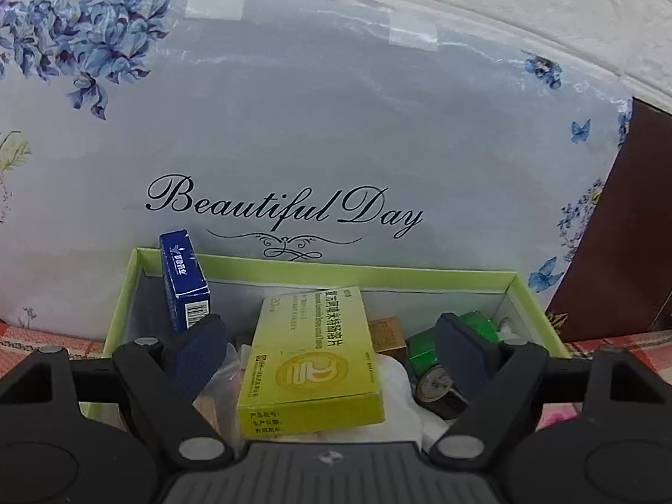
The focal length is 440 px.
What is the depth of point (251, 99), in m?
0.230
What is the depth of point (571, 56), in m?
0.265
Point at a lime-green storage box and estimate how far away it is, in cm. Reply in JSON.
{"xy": [330, 272], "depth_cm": 29.1}
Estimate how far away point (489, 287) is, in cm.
31.9
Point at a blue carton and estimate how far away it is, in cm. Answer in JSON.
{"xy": [185, 287], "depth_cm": 21.9}
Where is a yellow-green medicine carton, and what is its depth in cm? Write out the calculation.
Position in the image: (312, 364)
Opposite edges: (244, 371), (375, 353)
Apparent size = sqrt((375 - 244)^2 + (371 - 353)^2) = 132 px
Physical size ≈ 6.7 cm
Depth = focal length * physical size / apparent size = 440 * 6.7 / 132 = 22.3 cm
